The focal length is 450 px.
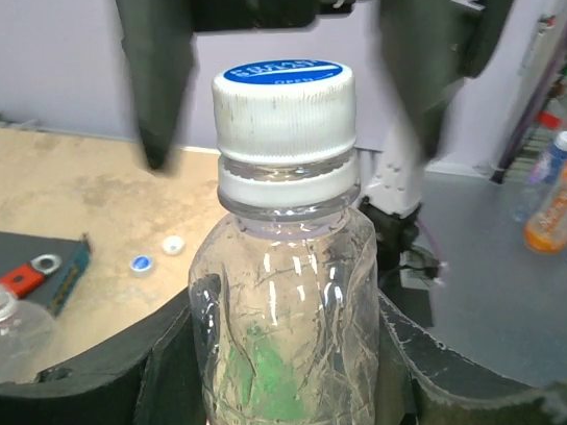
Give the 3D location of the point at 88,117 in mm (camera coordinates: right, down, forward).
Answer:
(-400, -196, 947)

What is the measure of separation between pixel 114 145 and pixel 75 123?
0.440ft

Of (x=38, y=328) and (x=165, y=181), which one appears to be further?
(x=165, y=181)

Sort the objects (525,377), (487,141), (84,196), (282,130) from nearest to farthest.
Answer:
(282,130)
(525,377)
(84,196)
(487,141)

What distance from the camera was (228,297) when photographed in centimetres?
9.9

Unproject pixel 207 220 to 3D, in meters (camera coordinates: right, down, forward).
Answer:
(-0.126, 0.013, 0.767)

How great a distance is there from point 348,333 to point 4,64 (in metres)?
1.014

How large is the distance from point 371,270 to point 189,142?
87.7cm

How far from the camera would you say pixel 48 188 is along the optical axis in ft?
2.629

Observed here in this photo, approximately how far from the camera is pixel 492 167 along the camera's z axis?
886mm

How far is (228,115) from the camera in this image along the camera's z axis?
88 millimetres

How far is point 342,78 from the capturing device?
0.289 ft

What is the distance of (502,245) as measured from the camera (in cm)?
76.2

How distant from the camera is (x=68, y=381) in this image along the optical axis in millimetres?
68

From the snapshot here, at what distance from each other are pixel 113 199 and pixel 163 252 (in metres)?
0.155

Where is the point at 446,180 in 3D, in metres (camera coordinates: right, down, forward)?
(0.326, -0.063, 0.879)

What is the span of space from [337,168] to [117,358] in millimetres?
55

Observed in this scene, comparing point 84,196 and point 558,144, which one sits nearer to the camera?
point 558,144

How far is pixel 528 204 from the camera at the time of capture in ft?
2.591

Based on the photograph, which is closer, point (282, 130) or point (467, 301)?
point (282, 130)

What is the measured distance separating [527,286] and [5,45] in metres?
1.022

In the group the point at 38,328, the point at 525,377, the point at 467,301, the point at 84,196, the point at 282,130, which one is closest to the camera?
the point at 282,130

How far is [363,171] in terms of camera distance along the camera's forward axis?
0.887 meters
